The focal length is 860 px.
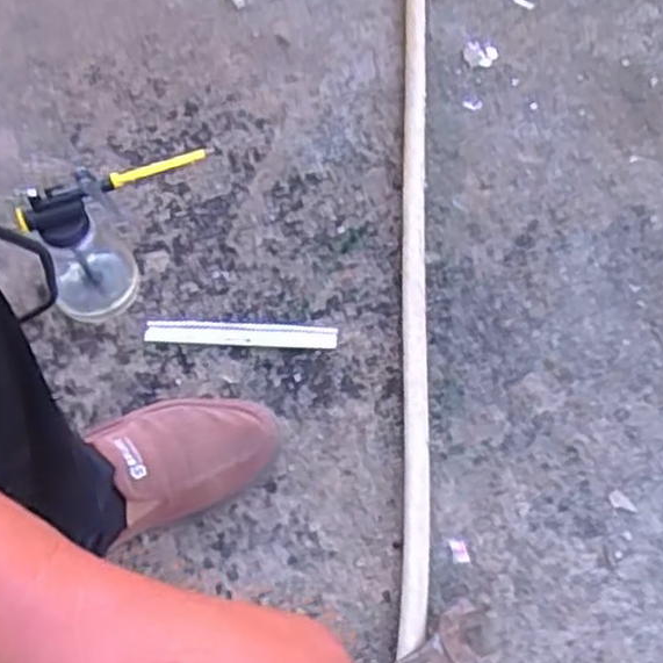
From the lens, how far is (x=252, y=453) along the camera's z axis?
0.704 meters

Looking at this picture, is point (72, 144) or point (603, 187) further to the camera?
point (72, 144)

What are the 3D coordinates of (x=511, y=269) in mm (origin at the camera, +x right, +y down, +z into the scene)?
(170, -58, 803)

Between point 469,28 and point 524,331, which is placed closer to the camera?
point 524,331

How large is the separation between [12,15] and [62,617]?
0.935 m

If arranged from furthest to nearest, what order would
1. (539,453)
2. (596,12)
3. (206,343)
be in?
(596,12) → (206,343) → (539,453)

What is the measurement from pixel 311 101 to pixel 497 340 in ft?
1.066

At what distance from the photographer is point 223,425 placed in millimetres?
713

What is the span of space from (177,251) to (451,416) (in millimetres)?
315

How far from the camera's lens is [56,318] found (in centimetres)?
81.7

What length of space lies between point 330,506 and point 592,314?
0.296m

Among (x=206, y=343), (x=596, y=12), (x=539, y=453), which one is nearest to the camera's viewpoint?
(x=539, y=453)

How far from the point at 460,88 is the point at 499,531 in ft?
1.485

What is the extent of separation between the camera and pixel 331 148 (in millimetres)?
877

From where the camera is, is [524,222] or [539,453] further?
[524,222]

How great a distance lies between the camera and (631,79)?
86.0 cm

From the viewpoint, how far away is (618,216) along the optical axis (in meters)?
0.811

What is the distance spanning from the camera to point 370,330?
79.3 cm

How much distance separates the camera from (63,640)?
0.697 ft

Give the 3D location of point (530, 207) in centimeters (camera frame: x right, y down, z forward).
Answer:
(19.2, -12.0, 82.4)

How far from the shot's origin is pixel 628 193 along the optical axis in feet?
2.683

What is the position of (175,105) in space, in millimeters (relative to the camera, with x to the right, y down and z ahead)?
(-162, -235, 916)

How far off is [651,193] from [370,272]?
280 mm
